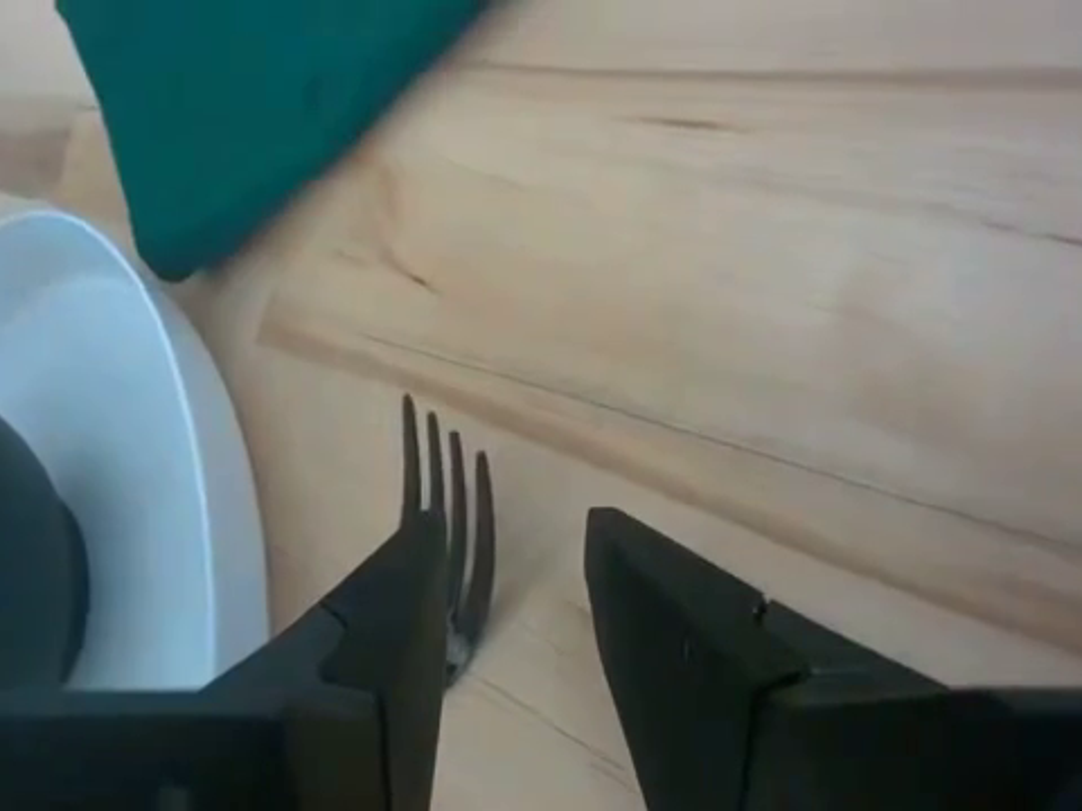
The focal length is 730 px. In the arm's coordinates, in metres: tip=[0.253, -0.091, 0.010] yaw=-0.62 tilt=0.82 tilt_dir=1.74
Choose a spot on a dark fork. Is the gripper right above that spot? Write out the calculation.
Dark fork: pixel (469, 550)
Spot straight below the gripper: (597, 534)
Error right in the picture ≈ -0.026 m
Error up in the picture ≈ -0.003 m
Picture right, in the arm's axes = (cos(yaw), sin(yaw)) = (cos(-0.62), sin(-0.62)) = (0.814, -0.581)
Picture up, in the arm's axes = (-sin(yaw), cos(yaw)) = (0.581, 0.814)
Move = error right × picture right + error up × picture up = -0.026 × (0.814, -0.581) + (-0.003) × (0.581, 0.814) = (-0.023, 0.013) m
Goal = tip + move = (0.253, -0.091) + (-0.023, 0.013) = (0.230, -0.078) m
Length of the move = √((-0.023)² + 0.013²) = 0.026 m
Lined up (within 0.02 m)? 0.026 ≥ 0.02, so no
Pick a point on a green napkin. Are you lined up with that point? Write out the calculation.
Green napkin: pixel (249, 86)
Spot straight below the gripper: (597, 534)
Error right in the picture ≈ -0.084 m
Error up in the picture ≈ 0.114 m
Picture right, in the arm's axes = (cos(yaw), sin(yaw)) = (cos(-0.62), sin(-0.62)) = (0.814, -0.581)
Picture up, in the arm's axes = (-sin(yaw), cos(yaw)) = (0.581, 0.814)
Move = error right × picture right + error up × picture up = -0.084 × (0.814, -0.581) + 0.114 × (0.581, 0.814) = (-0.002, 0.142) m
Goal = tip + move = (0.253, -0.091) + (-0.002, 0.142) = (0.251, 0.051) m
Length of the move = √((-0.002)² + 0.142²) = 0.142 m
Lined up (within 0.02 m)? 0.142 ≥ 0.02, so no
